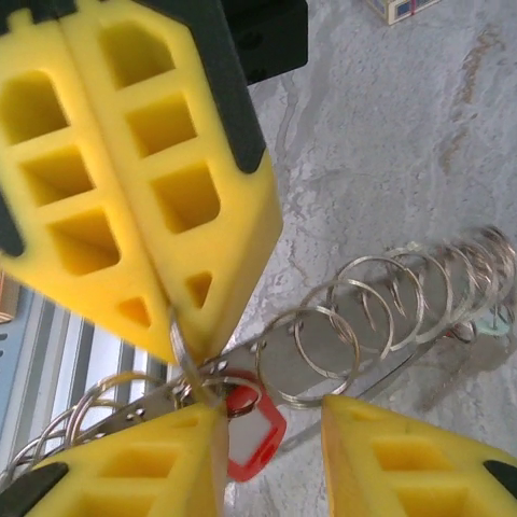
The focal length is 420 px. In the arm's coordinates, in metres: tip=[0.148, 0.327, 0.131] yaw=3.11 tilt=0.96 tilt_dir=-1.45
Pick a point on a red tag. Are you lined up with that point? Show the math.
Red tag: at (246, 444)
Going straight down, the gripper lands at: (330, 452)
Gap right in the picture: about -0.009 m
Gap up in the picture: about -0.004 m
Picture right, in the arm's axes = (cos(yaw), sin(yaw)) = (cos(3.11), sin(3.11)) = (-1.000, 0.032)
Picture up, in the arm's axes = (-sin(yaw), cos(yaw)) = (-0.032, -1.000)
Move = gap right * picture right + gap up * picture up = -0.009 * (-1.000, 0.032) + (-0.004) * (-0.032, -1.000) = (0.009, 0.004) m
Goal = tip + move = (0.148, 0.327) + (0.009, 0.004) = (0.157, 0.331) m
Distance to move = sqrt(0.009^2 + 0.004^2) = 0.010 m
Lined up (within 0.02 m)? 0.010 < 0.02, so yes
